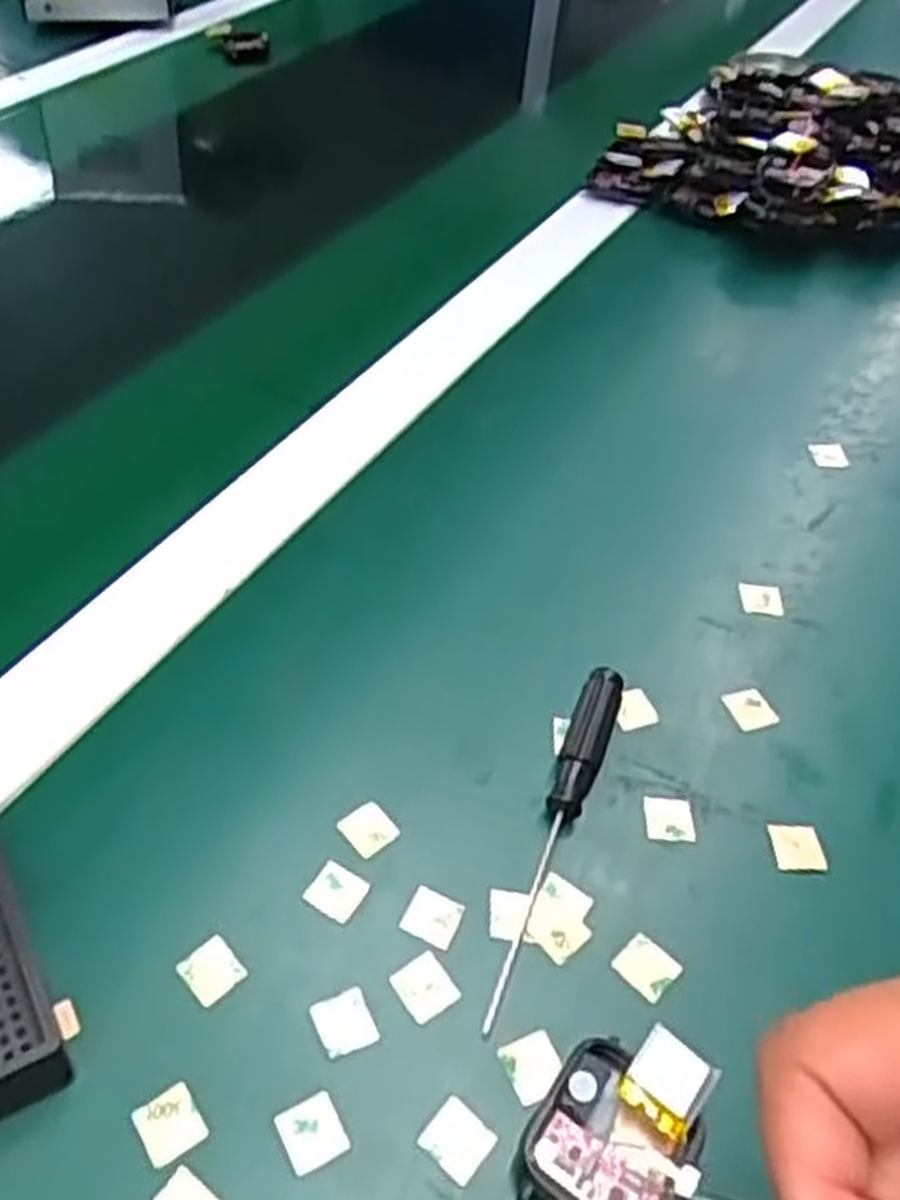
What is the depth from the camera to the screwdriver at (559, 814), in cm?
33.2
